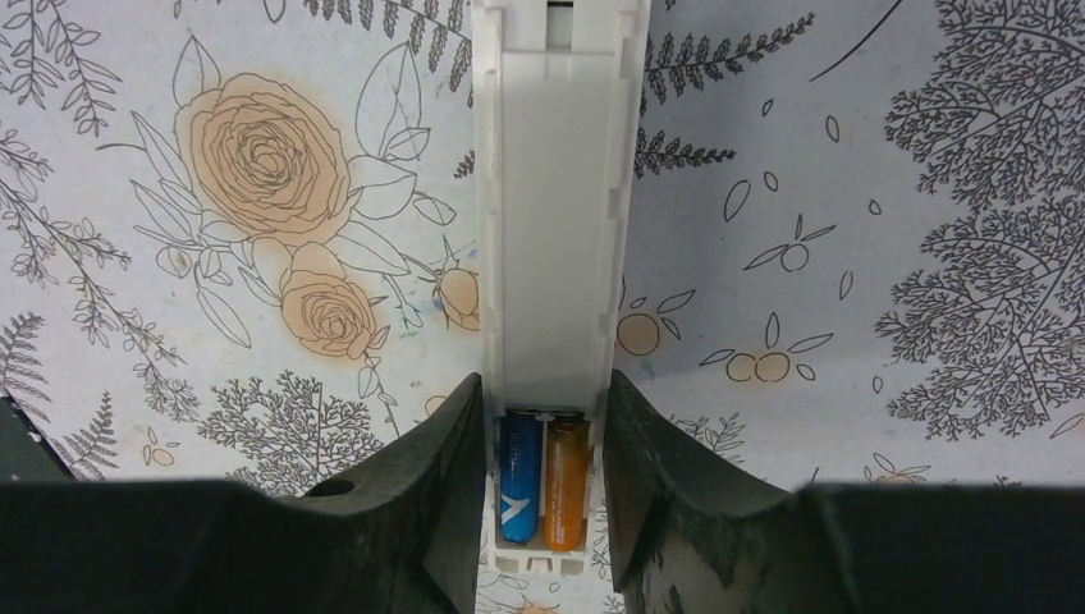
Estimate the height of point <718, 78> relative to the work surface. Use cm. 0.0 cm
